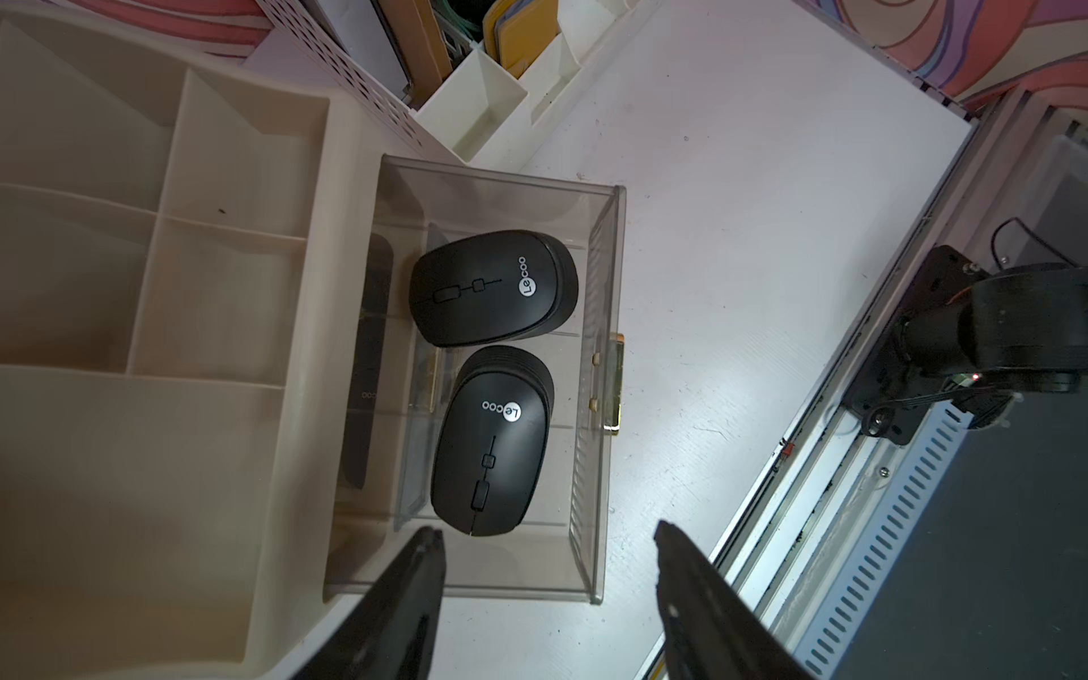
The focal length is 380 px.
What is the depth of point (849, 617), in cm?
36.7
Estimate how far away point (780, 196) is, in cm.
42.0
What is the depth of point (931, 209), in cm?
41.7
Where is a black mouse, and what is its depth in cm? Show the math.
Pixel: (493, 437)
Endpoints: (441, 428), (543, 454)
Size in pixels = sqrt((543 - 441)^2 + (454 - 428)^2) = 105 px
True size: about 6.0 cm
Distance from the camera = focal length * true size / size in pixels = 380 * 6.0 / 105 = 21.7 cm
